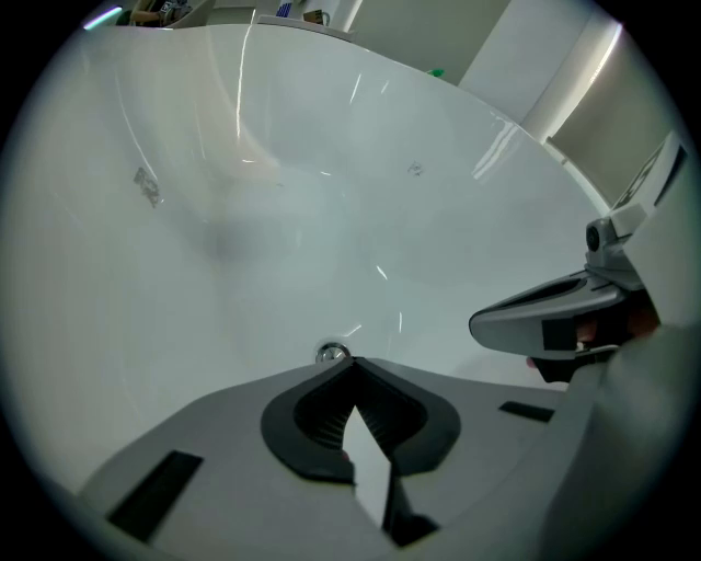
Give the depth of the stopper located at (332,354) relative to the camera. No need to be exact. about 288 mm
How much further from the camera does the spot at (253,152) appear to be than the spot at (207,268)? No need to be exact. about 185 mm
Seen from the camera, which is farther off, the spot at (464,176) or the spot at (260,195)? the spot at (260,195)
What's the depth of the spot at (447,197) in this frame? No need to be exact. about 291 mm
